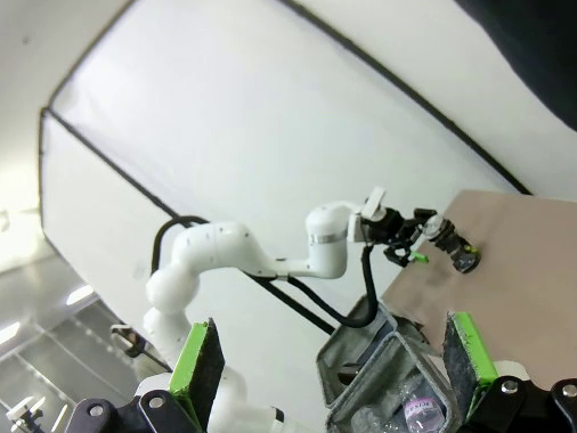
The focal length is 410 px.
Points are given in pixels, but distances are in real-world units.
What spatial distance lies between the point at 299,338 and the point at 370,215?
0.849 metres

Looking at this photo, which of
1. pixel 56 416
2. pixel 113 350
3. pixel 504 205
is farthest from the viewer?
pixel 113 350

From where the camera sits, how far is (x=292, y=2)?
1.473 metres

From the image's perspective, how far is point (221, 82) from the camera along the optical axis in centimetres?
147.1

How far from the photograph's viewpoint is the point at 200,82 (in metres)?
1.469

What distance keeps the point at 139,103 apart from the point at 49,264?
223.5 cm

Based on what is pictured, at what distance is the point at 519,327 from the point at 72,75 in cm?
169.9

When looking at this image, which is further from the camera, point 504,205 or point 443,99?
point 443,99

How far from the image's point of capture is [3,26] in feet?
4.074

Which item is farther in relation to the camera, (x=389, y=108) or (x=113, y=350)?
(x=113, y=350)

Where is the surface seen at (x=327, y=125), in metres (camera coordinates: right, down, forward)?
(0.142, -0.332, 1.487)

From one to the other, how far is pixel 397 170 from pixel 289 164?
1.329 feet

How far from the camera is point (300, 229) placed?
1.508 metres

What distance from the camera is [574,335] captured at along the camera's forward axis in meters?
0.415

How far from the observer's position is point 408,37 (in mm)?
1396

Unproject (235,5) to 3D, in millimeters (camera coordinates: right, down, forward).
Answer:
(-219, -822, 1464)

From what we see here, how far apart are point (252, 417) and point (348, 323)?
33.6 cm

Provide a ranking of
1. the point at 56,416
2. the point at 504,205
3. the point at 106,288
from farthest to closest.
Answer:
the point at 56,416 > the point at 106,288 > the point at 504,205

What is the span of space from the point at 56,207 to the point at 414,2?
1.738 m

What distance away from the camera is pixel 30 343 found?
312.6 cm

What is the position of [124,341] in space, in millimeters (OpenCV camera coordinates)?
(-1031, 777, 2375)

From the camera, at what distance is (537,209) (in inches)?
26.33
